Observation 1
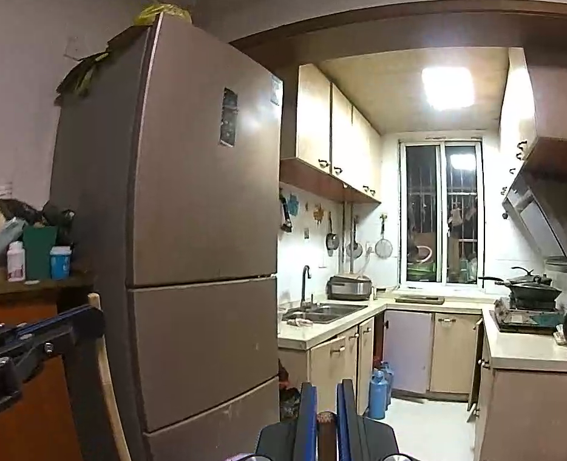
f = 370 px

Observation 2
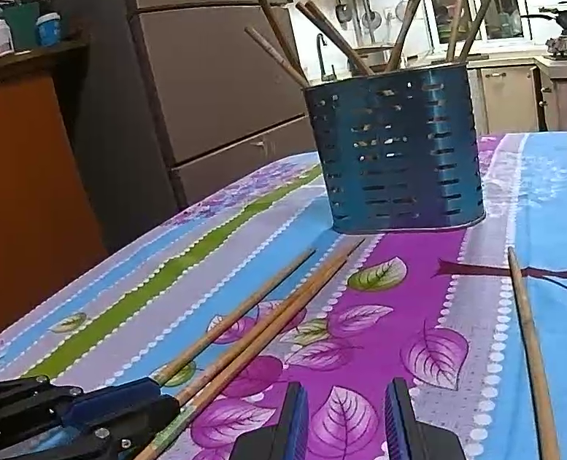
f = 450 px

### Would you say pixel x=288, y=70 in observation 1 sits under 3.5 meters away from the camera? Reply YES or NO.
YES

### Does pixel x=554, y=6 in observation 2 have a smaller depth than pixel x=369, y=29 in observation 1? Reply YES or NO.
NO

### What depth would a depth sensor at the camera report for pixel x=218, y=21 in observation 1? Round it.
1.6 meters

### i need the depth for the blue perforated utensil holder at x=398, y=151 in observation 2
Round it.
0.4 meters

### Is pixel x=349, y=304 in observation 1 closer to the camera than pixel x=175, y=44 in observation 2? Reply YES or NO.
NO

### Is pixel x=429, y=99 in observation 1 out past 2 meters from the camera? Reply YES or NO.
YES

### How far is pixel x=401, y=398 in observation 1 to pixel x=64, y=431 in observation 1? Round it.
2.6 meters

